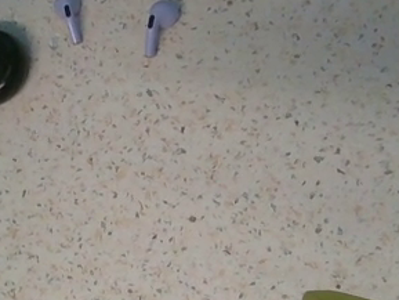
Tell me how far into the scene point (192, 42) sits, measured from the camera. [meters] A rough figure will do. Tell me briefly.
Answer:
Point (192, 42) appears at a camera distance of 0.31 meters.
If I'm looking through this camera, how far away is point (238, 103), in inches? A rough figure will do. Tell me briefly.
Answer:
In this image, the depth of point (238, 103) is roughly 12 inches.
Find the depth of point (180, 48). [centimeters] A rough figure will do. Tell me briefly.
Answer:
Point (180, 48) lies at roughly 31 centimeters from the camera.
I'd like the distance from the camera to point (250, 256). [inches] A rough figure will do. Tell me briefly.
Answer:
Point (250, 256) lies at roughly 11 inches from the camera.
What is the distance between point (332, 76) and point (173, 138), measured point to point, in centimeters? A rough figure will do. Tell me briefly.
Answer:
Measured in 3D, the distance from point (332, 76) to point (173, 138) is 9 centimeters.
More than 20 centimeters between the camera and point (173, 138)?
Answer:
yes
